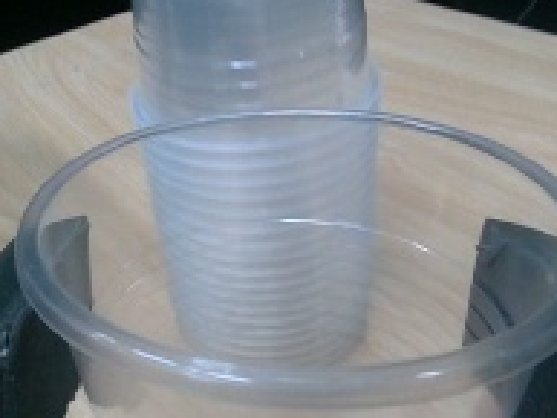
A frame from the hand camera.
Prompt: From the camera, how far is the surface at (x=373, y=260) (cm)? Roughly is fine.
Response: 10 cm from the camera.

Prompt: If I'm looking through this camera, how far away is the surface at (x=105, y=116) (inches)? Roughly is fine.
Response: Somewhere near 15 in.

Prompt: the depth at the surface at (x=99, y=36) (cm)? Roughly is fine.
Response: I'd estimate 49 cm.

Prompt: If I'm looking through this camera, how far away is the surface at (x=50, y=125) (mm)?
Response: It's roughly 368 mm from the lens.

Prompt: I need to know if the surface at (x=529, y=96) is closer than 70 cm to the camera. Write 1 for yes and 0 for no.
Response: 1

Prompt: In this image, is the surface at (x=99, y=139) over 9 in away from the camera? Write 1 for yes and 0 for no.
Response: 1

